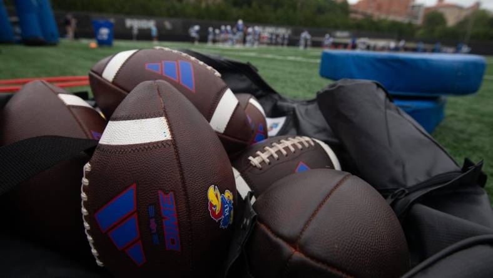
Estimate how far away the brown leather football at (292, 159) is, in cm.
92.7
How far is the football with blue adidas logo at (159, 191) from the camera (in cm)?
59.2
